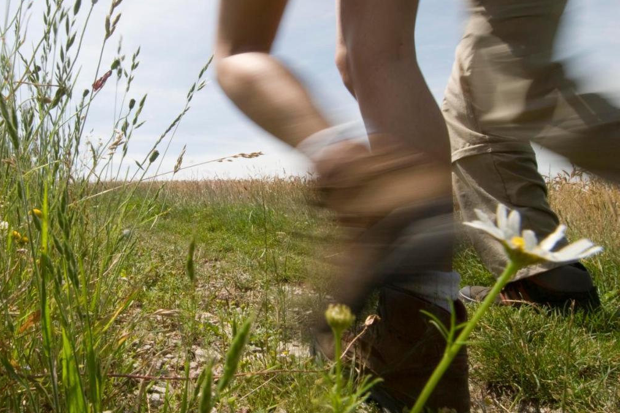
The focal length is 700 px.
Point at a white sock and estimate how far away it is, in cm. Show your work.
Pixel: (432, 287)
Edges: (393, 280), (458, 291)
Apparent span = √((458 − 393)² + (291 − 280)²) = 66 px
Real span ≈ 8.8 cm
Distance = focal length × real span / apparent span = 700 × 8.8 / 66 = 93.3 cm
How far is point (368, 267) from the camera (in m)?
0.832
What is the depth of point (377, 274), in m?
0.835
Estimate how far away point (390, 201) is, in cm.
79.7
